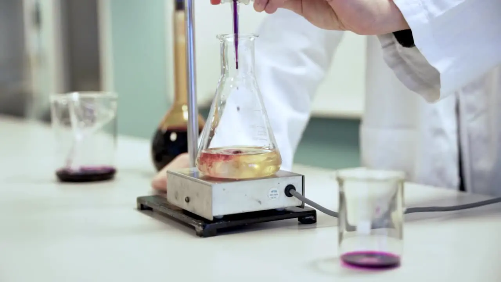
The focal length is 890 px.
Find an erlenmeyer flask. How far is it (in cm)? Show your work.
Pixel: (237, 120)
Endpoints: (237, 35), (238, 178)
Size in pixels = sqrt((238 - 237)^2 + (178 - 35)^2) = 143 px
Physical size ≈ 14.5 cm
Depth = focal length * physical size / size in pixels = 890 * 14.5 / 143 = 90.2 cm
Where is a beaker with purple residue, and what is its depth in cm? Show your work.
Pixel: (370, 218)
Endpoints: (370, 170), (372, 268)
Size in pixels = sqrt((372 - 370)^2 + (268 - 170)^2) = 98 px
Physical size ≈ 8.2 cm
Depth = focal length * physical size / size in pixels = 890 * 8.2 / 98 = 74.5 cm
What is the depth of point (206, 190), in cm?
85.7
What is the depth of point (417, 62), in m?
0.979
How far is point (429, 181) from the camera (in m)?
1.175
